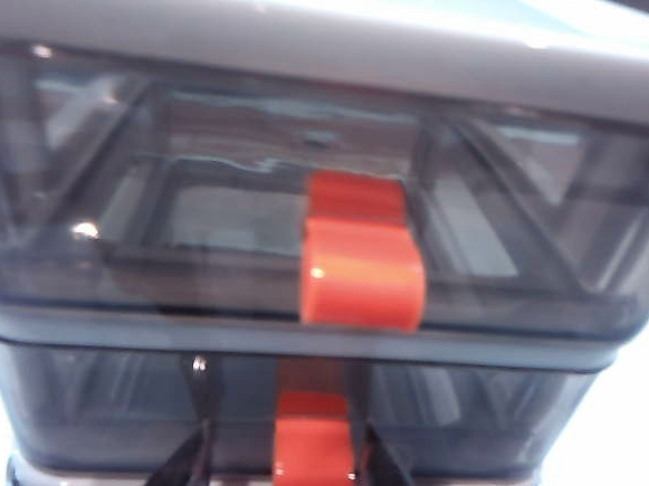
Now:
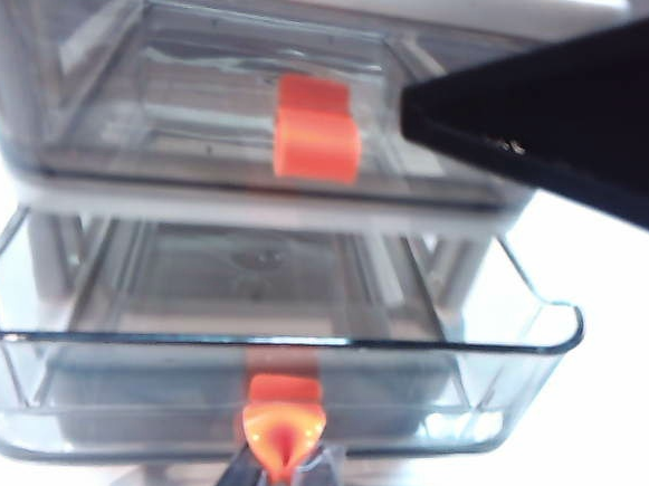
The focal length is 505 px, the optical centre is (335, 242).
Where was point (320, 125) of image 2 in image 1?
[365, 249]
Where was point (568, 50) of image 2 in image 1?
moved
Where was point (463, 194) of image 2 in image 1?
[554, 320]
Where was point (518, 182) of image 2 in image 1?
moved
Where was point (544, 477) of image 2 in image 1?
out of view
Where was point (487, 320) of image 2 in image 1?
hidden
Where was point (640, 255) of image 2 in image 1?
out of view
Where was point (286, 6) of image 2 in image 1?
[324, 90]
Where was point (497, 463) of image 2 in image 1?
out of view
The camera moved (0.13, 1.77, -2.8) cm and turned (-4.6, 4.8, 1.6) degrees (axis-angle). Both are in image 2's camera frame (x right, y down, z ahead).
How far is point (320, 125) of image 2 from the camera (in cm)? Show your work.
In image 1: (365, 249)
Lens distortion: small
Without the rotation = (365, 249) rotated by (4.6, -4.8, -1.6) degrees = (322, 208)
Disparity in y = 208 - 125 = 83 px
Pixels from centre = 208 - 242 = -34 px
Depth = (focal length × move down - pixels from centre × move ahead) / disparity = (505 × 1.77 - (-34) × (-2.8)) / 83 = (893.85 - 95.2) / 83 = 798.65 / 83 = 9.6 cm
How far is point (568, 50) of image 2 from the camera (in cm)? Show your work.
In image 1: it moved, so can't triangulate
Estimated depth ≈ 8.7 cm
